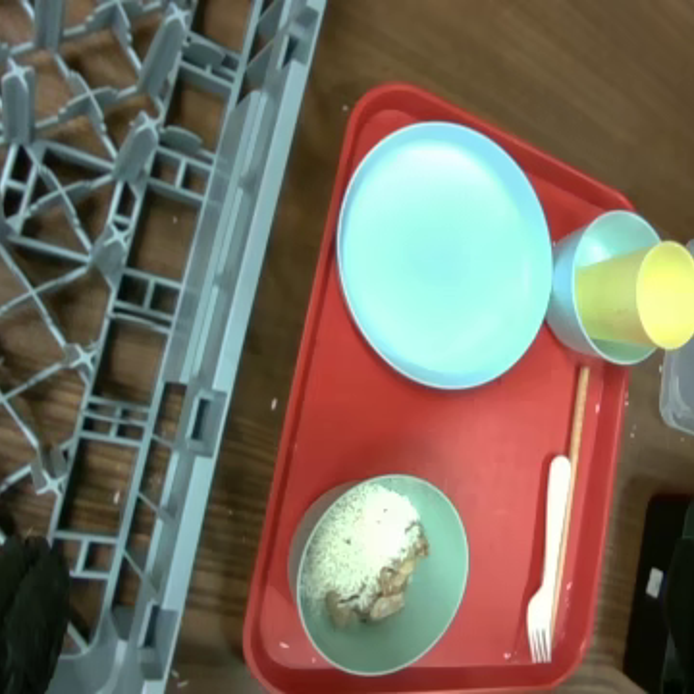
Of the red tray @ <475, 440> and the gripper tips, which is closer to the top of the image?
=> The red tray @ <475, 440> is nearer the top of the image than the gripper tips.
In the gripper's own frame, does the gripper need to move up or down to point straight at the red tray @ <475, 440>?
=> In the gripper's own frame, pointing straight at the red tray @ <475, 440> requires the gripper to move down.
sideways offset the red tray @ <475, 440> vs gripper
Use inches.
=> For the red tray @ <475, 440>: 3.1 inches to the right.
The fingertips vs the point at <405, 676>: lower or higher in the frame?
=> The fingertips are higher in the frame.
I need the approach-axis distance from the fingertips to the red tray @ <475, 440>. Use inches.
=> 12.7 inches.
